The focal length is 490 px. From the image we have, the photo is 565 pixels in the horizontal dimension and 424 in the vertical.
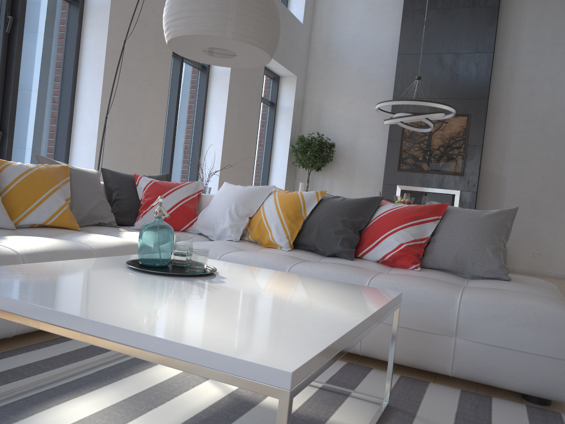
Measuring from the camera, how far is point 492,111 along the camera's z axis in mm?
7970

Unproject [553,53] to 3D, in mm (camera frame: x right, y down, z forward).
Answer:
(4231, -2466, 7634)

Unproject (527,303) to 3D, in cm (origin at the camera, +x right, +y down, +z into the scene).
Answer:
(104, 39, 208)

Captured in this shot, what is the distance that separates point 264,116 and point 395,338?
7.44 meters

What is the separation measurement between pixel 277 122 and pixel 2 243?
23.7ft

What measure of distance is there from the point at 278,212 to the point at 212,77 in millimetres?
4308

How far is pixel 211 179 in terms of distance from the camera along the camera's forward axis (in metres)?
6.88

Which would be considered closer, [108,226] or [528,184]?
[108,226]

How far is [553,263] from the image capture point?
7577 millimetres

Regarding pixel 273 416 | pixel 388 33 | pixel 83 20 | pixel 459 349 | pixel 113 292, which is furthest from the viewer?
pixel 388 33

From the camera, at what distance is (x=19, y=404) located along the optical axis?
1544 mm

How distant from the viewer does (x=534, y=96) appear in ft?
25.4

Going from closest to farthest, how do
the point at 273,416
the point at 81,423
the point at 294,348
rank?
the point at 294,348 < the point at 81,423 < the point at 273,416

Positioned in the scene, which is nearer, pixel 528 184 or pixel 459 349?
pixel 459 349

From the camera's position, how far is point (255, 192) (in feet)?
11.1

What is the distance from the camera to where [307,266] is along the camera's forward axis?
251cm

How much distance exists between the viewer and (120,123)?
16.3ft

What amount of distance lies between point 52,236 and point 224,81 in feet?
15.2

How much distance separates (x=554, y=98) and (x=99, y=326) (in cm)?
829

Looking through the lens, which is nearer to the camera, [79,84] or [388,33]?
[79,84]

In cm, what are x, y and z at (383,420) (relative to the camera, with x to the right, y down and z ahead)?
(35, 73, 172)

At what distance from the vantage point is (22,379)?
173 cm

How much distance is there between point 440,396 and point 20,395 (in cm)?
158
